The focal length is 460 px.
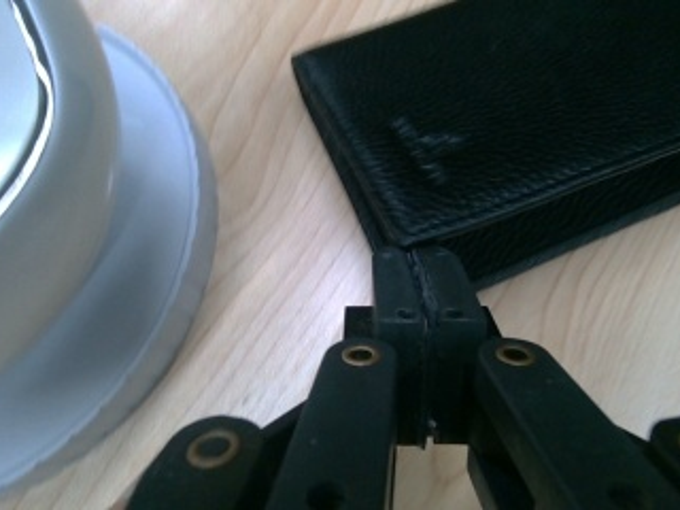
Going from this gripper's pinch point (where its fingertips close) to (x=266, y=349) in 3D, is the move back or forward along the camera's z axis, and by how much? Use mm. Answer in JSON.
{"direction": "forward", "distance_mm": 27}

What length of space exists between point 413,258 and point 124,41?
135 mm

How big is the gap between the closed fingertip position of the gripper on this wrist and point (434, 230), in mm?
21

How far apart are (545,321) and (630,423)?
1.40 inches

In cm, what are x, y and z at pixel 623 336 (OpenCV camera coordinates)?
(8.4, 2.4, 13.2)

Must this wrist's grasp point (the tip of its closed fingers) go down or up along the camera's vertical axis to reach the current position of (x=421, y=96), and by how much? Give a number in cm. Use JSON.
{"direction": "up", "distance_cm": 5.0}

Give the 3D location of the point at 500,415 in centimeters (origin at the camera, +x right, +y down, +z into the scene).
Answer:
(2.3, 2.3, 6.4)

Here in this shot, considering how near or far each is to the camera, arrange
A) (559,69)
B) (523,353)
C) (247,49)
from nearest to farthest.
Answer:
1. (523,353)
2. (559,69)
3. (247,49)

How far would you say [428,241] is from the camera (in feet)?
0.318

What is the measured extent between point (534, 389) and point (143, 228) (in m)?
0.119

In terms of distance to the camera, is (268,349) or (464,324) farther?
(268,349)

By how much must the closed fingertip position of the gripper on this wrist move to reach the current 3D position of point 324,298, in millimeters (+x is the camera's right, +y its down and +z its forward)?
(-20, 6, 31)

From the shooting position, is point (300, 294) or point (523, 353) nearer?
point (523, 353)

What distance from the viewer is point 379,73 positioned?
14.0 centimetres

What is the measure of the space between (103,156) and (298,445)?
0.079 m

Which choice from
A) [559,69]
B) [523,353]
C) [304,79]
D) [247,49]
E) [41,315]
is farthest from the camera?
[247,49]

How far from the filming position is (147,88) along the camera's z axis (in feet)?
0.516

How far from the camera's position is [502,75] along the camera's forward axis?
0.124 meters

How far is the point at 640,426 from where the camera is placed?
124mm

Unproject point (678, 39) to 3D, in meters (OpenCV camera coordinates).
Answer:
(0.096, -0.061, 0.125)

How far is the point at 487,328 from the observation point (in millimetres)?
82

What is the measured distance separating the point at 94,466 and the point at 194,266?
6.3cm

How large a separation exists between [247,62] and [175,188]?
0.203 ft

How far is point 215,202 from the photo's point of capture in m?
0.153

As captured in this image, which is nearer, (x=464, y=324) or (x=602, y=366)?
(x=464, y=324)

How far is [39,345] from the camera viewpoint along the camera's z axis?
133 millimetres

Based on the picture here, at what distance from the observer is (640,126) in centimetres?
10.4
